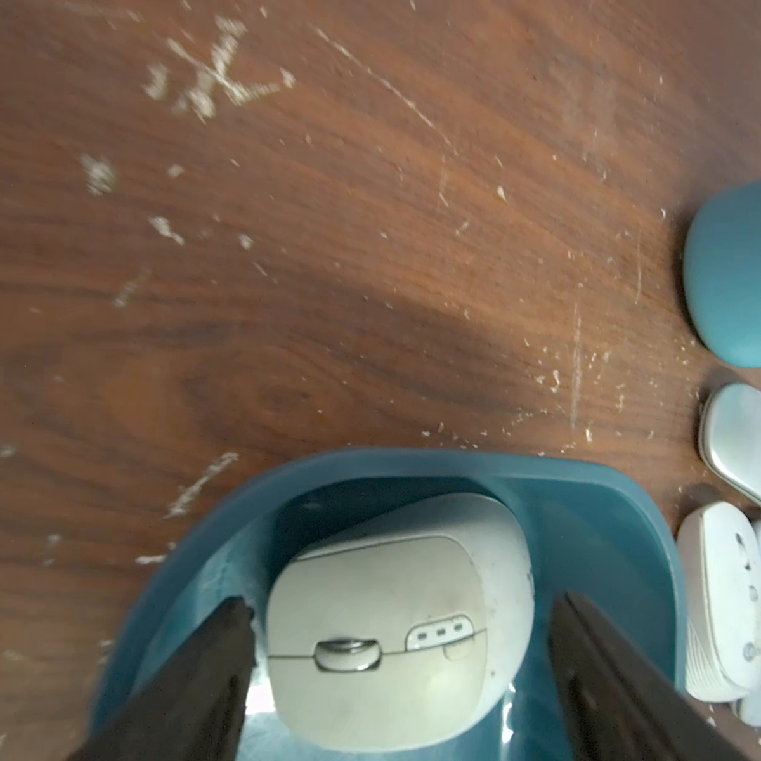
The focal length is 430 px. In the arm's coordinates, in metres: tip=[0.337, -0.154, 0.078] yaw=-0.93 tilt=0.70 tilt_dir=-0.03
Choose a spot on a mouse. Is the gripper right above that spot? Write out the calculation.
Mouse: at (399, 606)
Spot straight below the gripper: (351, 575)
Error right in the image ≈ 0.012 m
Error up in the image ≈ -0.008 m
Image right, in the arm's axes = (cos(yaw), sin(yaw)) = (cos(-0.93), sin(-0.93)) = (0.598, -0.802)
Image up, in the arm's axes = (-sin(yaw), cos(yaw)) = (0.802, 0.598)
Move = error right * image right + error up * image up = 0.012 * (0.598, -0.802) + (-0.008) * (0.802, 0.598) = (0.001, -0.014) m
New position = tip + move = (0.337, -0.154) + (0.001, -0.014) = (0.338, -0.168) m
Distance to move = sqrt(0.001^2 + (-0.014)^2) = 0.014 m
Lined up (within 0.02 m)? 0.014 < 0.02, so yes
